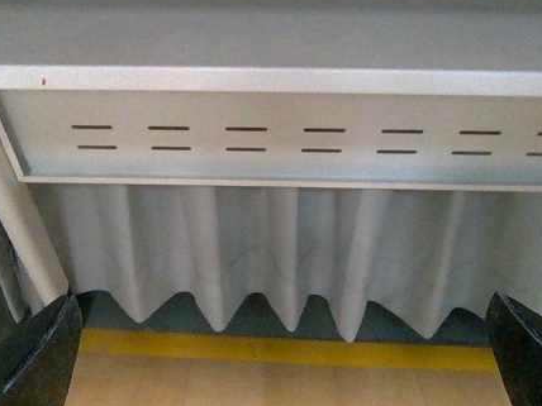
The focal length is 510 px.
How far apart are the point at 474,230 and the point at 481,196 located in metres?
0.05

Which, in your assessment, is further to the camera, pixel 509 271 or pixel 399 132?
pixel 509 271

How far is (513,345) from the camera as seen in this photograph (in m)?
0.09

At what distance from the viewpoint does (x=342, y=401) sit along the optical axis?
73.2cm

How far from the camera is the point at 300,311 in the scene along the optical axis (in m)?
0.83

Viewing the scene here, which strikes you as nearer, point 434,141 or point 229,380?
point 434,141

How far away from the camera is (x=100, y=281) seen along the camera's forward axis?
0.81 metres

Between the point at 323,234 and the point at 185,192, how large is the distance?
0.22 m

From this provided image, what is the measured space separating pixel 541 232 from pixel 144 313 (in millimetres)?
592

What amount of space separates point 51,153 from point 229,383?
418 millimetres

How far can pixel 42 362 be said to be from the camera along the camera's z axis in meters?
0.08

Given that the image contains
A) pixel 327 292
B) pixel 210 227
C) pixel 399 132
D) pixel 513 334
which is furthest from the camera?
pixel 327 292

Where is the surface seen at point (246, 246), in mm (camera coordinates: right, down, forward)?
(-38, 64, 763)

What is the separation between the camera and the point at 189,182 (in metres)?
0.60

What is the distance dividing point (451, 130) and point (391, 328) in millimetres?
392

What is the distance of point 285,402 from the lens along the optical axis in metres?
0.72

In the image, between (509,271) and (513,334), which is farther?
(509,271)

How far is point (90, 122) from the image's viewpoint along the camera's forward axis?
550 mm

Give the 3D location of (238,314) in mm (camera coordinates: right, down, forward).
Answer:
(-54, 181, 827)

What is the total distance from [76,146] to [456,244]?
0.53 metres

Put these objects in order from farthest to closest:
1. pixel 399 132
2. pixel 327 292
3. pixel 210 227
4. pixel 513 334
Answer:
pixel 327 292 > pixel 210 227 > pixel 399 132 > pixel 513 334

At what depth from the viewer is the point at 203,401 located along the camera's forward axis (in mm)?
718

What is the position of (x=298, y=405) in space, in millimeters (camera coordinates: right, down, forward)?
(38, 287, 725)
